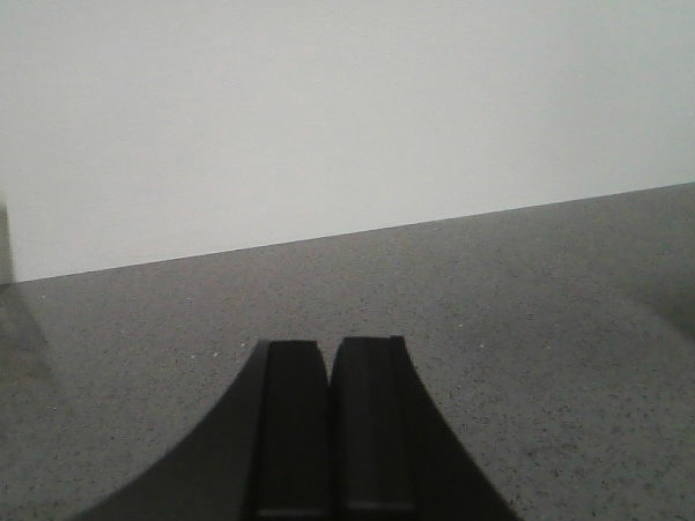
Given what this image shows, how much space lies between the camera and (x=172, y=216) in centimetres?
67.5

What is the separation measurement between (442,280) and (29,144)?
483 mm

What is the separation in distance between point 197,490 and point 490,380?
321 millimetres

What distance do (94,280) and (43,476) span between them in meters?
0.352

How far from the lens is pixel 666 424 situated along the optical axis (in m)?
0.312

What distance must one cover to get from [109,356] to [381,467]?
0.436 m

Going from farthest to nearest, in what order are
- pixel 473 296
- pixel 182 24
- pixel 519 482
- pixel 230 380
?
pixel 182 24 > pixel 473 296 > pixel 230 380 > pixel 519 482

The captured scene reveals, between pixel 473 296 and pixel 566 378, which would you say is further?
pixel 473 296

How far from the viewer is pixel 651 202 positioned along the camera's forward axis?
661 mm

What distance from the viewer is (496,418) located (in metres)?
0.332

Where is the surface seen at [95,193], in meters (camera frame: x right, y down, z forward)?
(-0.295, -0.079, 0.658)

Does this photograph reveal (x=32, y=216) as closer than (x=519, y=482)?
No

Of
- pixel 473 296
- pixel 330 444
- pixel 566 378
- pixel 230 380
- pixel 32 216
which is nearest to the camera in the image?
pixel 330 444

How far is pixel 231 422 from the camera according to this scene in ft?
0.281

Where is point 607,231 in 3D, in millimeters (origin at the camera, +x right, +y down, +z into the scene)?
(265, -30, 594)

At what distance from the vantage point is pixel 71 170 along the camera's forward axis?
647 millimetres

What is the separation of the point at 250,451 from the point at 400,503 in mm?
21

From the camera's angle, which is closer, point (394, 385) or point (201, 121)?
point (394, 385)

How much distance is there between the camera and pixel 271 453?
8.3 cm

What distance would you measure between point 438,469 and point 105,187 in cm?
65.8

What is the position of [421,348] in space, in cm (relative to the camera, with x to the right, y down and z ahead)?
(5.3, 6.3, 41.7)

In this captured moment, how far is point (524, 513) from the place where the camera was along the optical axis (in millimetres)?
271

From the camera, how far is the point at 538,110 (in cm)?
66.9
